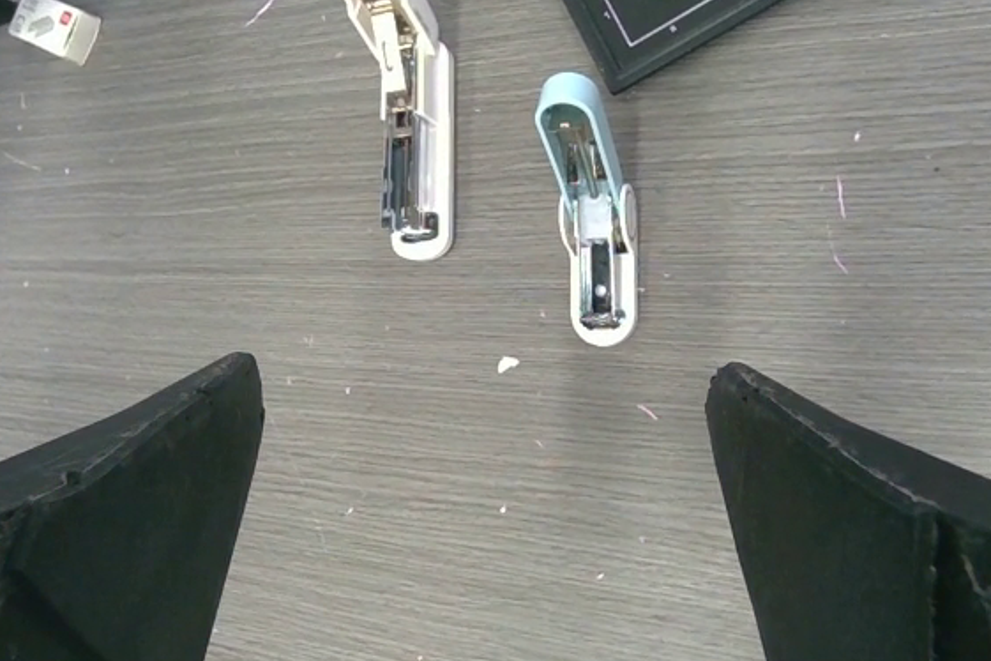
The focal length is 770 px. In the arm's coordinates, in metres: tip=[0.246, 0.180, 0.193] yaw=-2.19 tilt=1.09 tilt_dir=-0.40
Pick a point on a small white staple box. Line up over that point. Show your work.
Small white staple box: at (52, 25)
Going straight down, the gripper lands at: (658, 401)
Offset right in the image ~ -0.347 m
Offset up in the image ~ 0.227 m
Image right, in the arm's axes = (cos(yaw), sin(yaw)) = (cos(-2.19), sin(-2.19)) = (-0.580, -0.814)
Image up, in the arm's axes = (-sin(yaw), cos(yaw)) = (0.814, -0.580)
Move = offset right * image right + offset up * image up = -0.347 * (-0.580, -0.814) + 0.227 * (0.814, -0.580) = (0.386, 0.151) m
Target = tip + move = (0.246, 0.180) + (0.386, 0.151) = (0.632, 0.331) m
Length of the move = sqrt(0.386**2 + 0.151**2) = 0.414 m
Lined up already (within 0.02 m)? 0.414 >= 0.02, so no
